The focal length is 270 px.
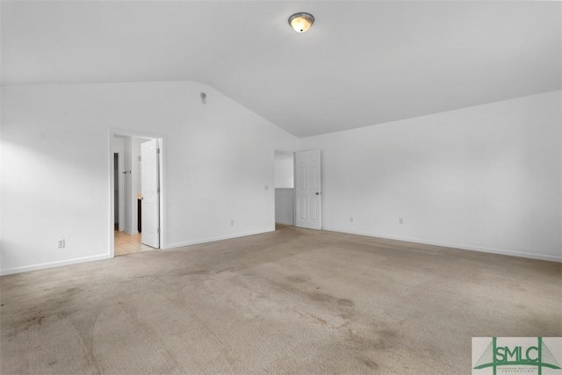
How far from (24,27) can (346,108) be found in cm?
472

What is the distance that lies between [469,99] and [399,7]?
2.55 m

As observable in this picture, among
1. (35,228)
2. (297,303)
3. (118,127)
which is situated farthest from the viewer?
(118,127)

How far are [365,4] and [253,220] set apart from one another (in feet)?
15.3

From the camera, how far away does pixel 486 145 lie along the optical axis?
458 cm

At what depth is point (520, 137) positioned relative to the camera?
4285 mm

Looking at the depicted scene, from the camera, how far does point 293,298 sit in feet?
9.04

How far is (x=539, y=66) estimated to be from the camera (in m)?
3.54

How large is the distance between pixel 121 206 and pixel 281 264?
5.00 m

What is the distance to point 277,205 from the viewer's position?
8539 millimetres

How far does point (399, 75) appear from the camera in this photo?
4.18m

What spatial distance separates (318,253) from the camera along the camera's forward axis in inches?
181

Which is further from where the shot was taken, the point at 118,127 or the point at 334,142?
the point at 334,142

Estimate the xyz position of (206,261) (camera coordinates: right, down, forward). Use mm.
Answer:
(-1116, 1109, 4121)

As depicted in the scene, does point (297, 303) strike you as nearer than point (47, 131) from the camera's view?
Yes

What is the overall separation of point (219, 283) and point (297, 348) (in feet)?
4.98

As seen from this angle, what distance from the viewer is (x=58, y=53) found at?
9.36ft

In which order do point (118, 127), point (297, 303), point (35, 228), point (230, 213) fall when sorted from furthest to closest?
point (230, 213) → point (118, 127) → point (35, 228) → point (297, 303)

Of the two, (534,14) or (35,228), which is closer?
(534,14)

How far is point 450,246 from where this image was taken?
16.3ft

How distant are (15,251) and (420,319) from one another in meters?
4.80

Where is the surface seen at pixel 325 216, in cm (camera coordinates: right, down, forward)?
(114, 74, 704)

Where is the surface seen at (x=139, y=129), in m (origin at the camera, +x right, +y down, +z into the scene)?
(-2.40, -0.98, 4.64)
